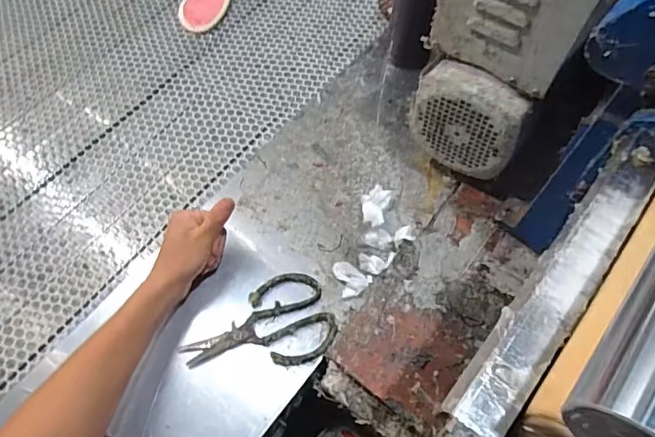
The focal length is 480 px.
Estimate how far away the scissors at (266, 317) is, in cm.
56.1
